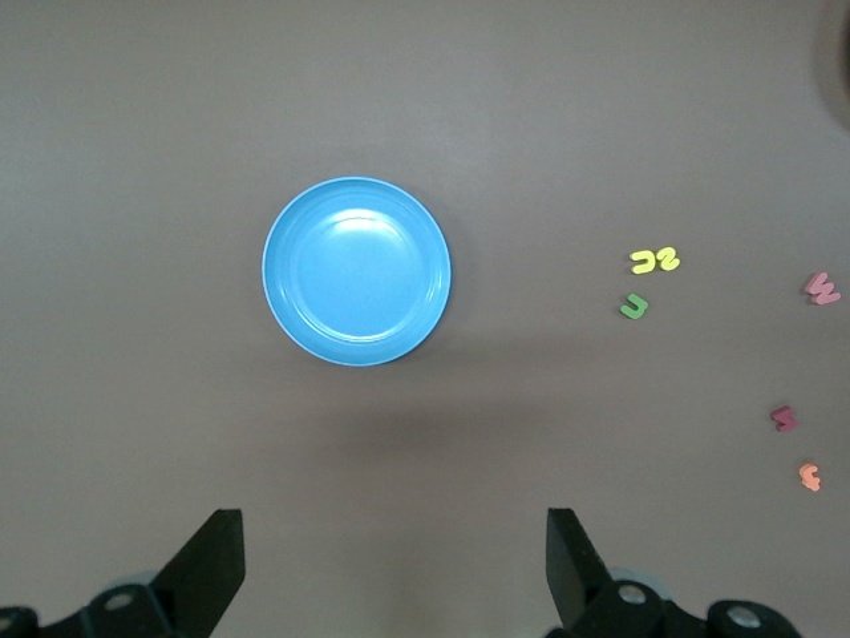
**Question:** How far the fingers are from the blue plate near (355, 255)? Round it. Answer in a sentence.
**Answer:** The blue plate near (355, 255) lies roughly 42 cm from the fingertips.

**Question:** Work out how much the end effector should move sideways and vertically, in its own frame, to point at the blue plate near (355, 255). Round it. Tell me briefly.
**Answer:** Shift 7 cm to the left and 10 cm up.

